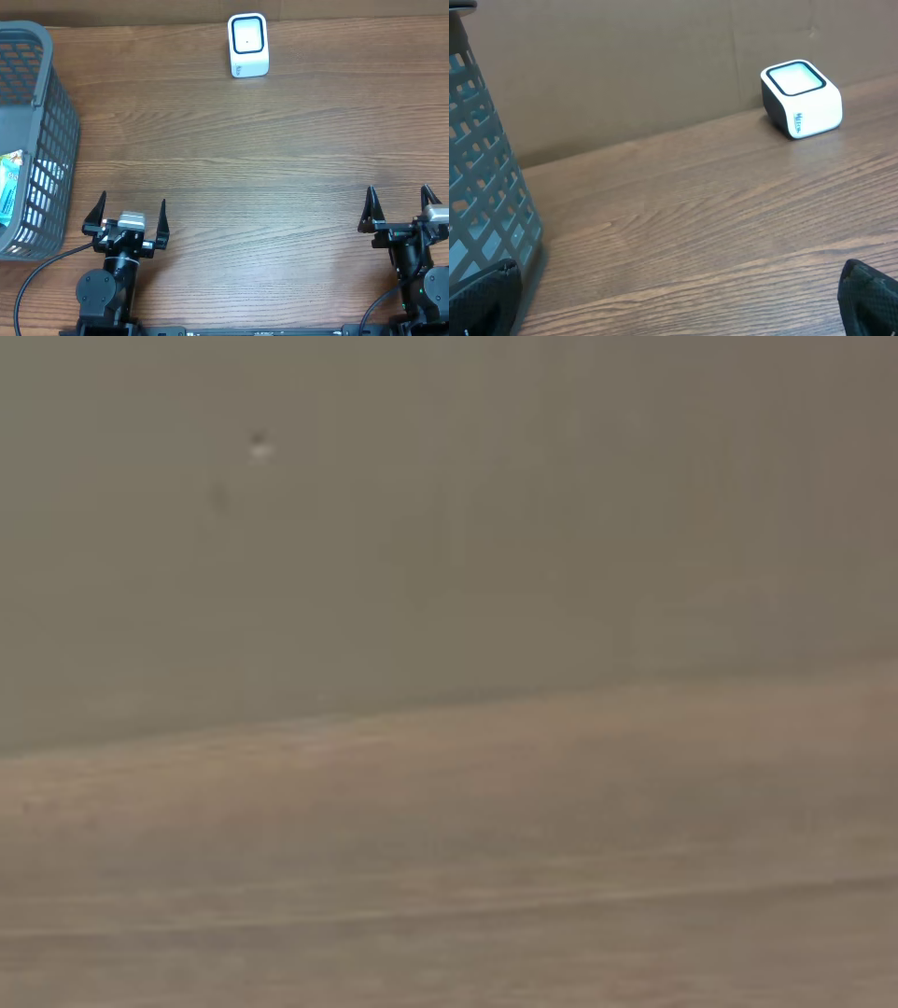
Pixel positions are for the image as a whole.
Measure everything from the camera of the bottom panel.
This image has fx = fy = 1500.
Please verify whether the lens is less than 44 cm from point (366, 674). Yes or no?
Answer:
No
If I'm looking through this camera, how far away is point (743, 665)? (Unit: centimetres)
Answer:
I'd say 66.5 cm.
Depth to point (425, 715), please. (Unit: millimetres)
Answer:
About 638 mm from the camera.
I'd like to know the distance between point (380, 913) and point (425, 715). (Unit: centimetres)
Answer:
15.8 cm
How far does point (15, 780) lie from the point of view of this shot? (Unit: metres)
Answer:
0.597 m.
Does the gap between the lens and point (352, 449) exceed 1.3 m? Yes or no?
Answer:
No
